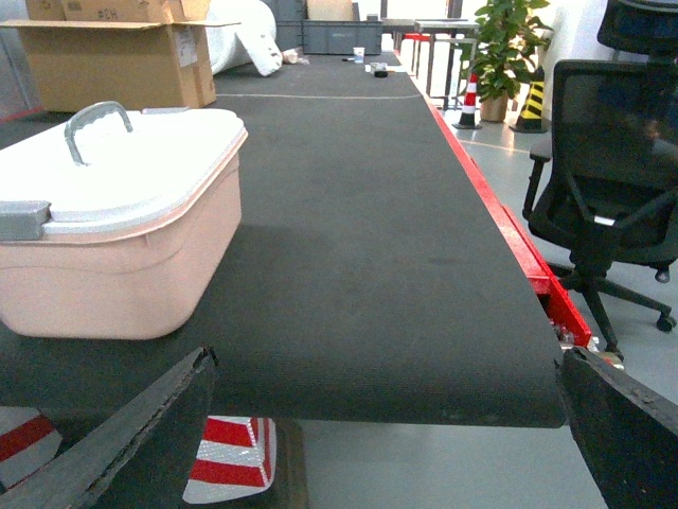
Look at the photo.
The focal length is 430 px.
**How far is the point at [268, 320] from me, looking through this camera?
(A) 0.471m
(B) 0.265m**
(A)

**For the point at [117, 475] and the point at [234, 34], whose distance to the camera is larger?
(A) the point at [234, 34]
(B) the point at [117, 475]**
(A)

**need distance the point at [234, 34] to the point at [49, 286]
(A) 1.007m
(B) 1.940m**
(B)

